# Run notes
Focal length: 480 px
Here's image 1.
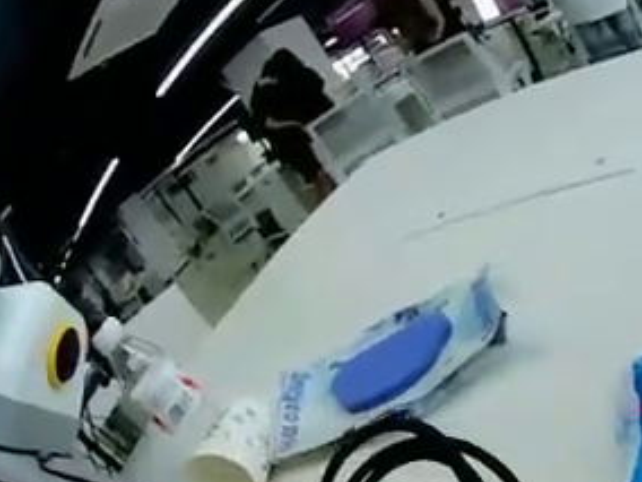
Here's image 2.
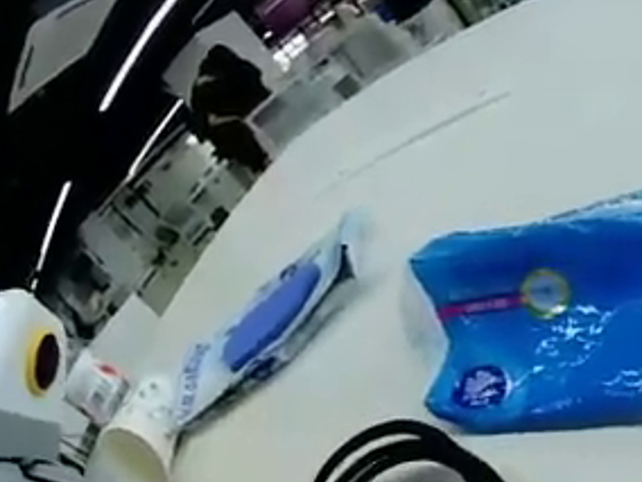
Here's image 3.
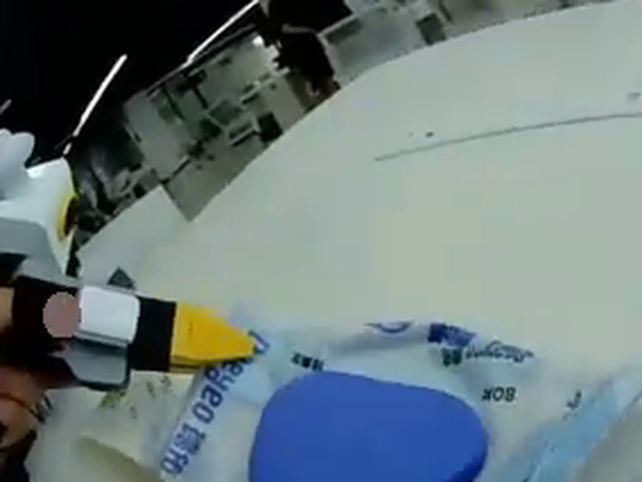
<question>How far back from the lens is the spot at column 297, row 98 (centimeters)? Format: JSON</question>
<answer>{"estimate_cm": 421}</answer>
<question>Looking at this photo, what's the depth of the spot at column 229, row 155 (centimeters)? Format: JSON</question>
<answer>{"estimate_cm": 516}</answer>
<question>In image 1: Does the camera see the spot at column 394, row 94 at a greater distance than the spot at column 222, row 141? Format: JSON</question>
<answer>{"estimate": false}</answer>
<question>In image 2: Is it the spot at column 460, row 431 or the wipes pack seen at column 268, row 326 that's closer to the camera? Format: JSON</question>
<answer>{"estimate": "spot at column 460, row 431"}</answer>
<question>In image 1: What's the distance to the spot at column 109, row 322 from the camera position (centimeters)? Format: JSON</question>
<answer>{"estimate_cm": 41}</answer>
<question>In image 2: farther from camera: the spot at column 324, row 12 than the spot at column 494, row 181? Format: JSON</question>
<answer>{"estimate": true}</answer>
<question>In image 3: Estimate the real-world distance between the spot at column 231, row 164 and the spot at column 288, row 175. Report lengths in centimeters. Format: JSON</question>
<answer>{"estimate_cm": 471}</answer>
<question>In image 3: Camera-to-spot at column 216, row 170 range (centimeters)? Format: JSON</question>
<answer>{"estimate_cm": 525}</answer>
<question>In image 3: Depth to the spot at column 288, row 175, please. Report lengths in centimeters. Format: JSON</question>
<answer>{"estimate_cm": 65}</answer>
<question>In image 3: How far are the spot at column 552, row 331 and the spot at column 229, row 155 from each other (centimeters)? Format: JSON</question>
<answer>{"estimate_cm": 521}</answer>
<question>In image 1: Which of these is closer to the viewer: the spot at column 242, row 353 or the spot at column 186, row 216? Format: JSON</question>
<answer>{"estimate": "spot at column 242, row 353"}</answer>
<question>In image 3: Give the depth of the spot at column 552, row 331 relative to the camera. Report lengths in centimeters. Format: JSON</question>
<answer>{"estimate_cm": 17}</answer>
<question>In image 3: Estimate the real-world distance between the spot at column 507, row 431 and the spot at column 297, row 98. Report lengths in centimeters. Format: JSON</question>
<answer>{"estimate_cm": 430}</answer>
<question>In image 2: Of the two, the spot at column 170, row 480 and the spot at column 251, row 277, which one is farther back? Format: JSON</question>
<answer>{"estimate": "spot at column 251, row 277"}</answer>
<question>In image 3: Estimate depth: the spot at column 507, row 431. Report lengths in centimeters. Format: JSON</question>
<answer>{"estimate_cm": 14}</answer>
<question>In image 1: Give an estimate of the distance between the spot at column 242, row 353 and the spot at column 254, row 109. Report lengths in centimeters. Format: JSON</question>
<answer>{"estimate_cm": 326}</answer>
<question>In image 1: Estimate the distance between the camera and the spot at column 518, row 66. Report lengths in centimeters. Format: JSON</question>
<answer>{"estimate_cm": 247}</answer>
